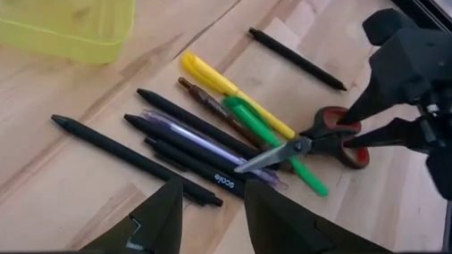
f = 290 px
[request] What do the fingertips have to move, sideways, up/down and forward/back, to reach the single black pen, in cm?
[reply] right: 12.0, up: 2.9 and forward: 25.8
